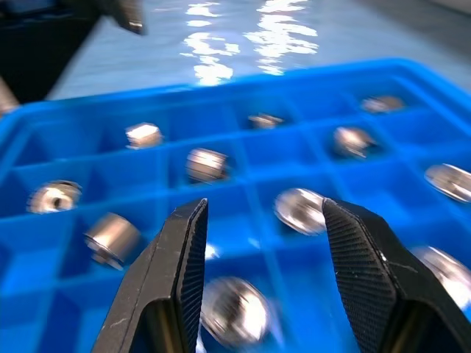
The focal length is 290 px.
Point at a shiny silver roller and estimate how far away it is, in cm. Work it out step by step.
Pixel: (113, 238)
Opposite edges: (97, 261), (123, 218)
Size in pixels = √((123 − 97)² + (261 − 218)²) = 50 px
Physical size ≈ 3.0 cm
Depth = focal length × physical size ÷ size in pixels = 290 × 3.0 ÷ 50 = 17.4 cm
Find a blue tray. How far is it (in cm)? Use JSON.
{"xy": [56, 293], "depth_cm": 13.9}
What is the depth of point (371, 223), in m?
0.077
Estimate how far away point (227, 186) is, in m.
0.183
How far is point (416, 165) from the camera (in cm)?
19.8
